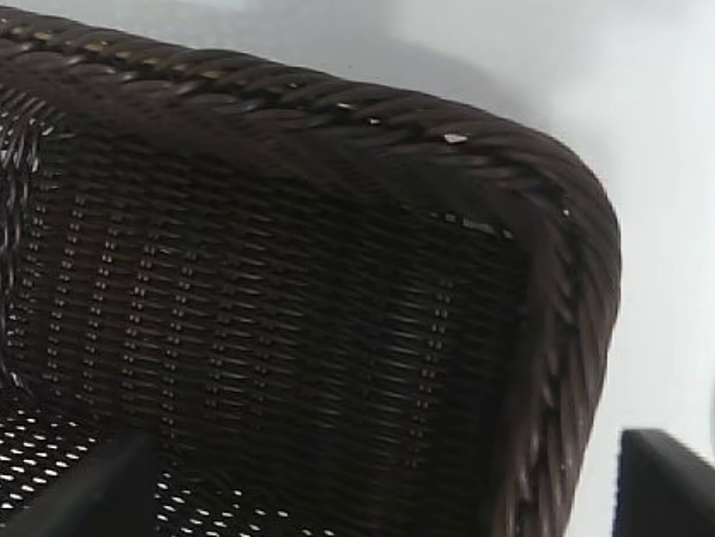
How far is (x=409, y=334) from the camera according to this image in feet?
1.05

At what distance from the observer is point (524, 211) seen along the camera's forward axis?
214 mm

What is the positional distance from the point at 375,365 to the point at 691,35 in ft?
0.52

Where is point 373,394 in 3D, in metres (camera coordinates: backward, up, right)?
(-0.324, -0.047, 0.006)

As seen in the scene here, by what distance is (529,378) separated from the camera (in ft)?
0.68

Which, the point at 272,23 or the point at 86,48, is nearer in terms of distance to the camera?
the point at 86,48

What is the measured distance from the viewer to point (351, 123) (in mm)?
221

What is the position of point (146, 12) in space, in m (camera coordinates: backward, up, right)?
(-0.370, 0.107, -0.088)

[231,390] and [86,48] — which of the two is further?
[231,390]

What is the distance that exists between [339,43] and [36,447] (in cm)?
20.2

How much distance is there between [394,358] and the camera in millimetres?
322

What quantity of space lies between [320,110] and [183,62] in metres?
0.04

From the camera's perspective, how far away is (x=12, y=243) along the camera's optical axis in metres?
0.38

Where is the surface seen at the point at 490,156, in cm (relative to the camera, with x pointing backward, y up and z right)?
(-20.4, 2.6, 3.1)

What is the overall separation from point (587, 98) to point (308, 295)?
4.86 inches

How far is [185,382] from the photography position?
35.1 cm

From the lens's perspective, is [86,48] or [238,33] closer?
[86,48]

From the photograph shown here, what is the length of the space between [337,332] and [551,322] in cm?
14.0

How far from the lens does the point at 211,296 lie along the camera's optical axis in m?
0.35

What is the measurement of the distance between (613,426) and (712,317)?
0.05 metres

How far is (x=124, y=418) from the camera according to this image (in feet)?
1.19
